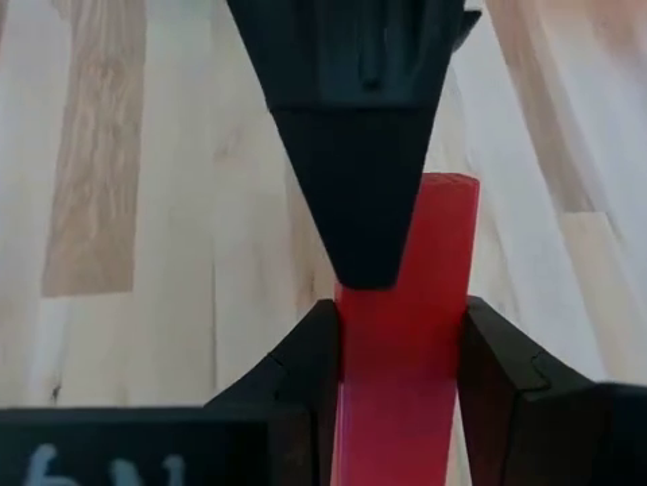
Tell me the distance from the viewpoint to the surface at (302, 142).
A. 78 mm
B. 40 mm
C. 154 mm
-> A. 78 mm
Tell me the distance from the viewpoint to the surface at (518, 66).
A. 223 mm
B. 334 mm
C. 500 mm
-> B. 334 mm
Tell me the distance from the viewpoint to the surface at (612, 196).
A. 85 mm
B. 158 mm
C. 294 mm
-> C. 294 mm
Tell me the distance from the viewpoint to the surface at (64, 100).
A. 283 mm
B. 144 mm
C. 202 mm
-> A. 283 mm
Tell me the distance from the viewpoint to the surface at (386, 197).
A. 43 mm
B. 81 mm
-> B. 81 mm
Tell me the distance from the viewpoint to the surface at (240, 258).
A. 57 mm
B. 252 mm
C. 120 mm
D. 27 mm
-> B. 252 mm
